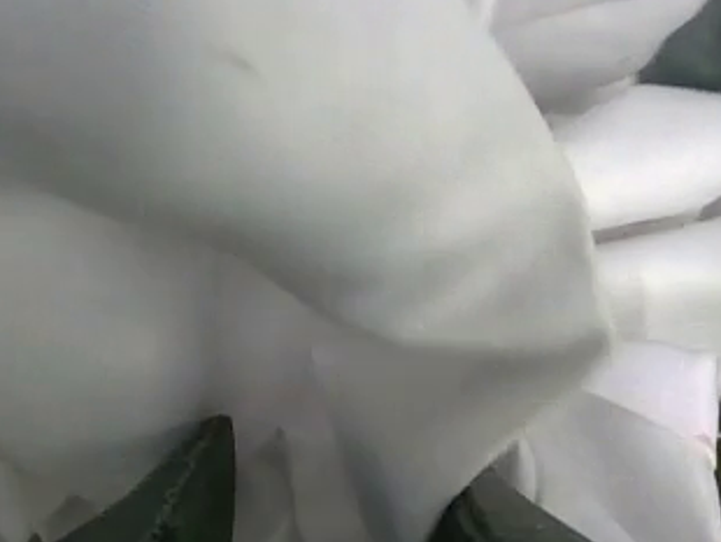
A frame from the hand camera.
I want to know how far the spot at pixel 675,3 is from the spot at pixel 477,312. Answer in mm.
about 80 millimetres
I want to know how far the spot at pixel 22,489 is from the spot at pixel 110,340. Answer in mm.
about 27 millimetres
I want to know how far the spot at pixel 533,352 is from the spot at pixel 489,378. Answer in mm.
about 7 millimetres
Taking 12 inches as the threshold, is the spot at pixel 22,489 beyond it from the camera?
no
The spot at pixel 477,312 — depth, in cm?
about 12.3 centimetres
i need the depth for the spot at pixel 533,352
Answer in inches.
about 4.9 inches
